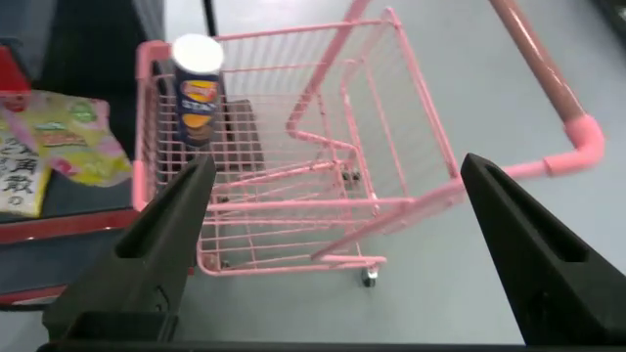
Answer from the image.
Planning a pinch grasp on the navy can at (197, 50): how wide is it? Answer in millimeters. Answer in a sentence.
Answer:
In reality, the navy can at (197, 50) is 61 mm wide.
